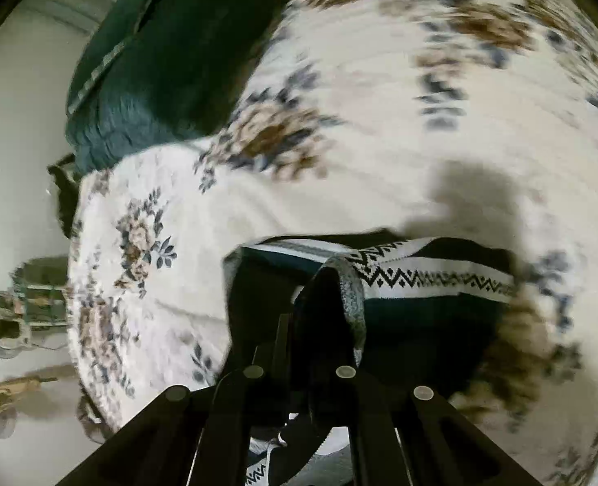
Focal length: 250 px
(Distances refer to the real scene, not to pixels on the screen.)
Could you work out the distance between point (x=403, y=322) and point (x=107, y=383)? A rough figure will do.

Approx. 60cm

Can the camera see the sweater right now? True or false?

True

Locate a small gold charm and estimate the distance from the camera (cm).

I can't spot any small gold charm.

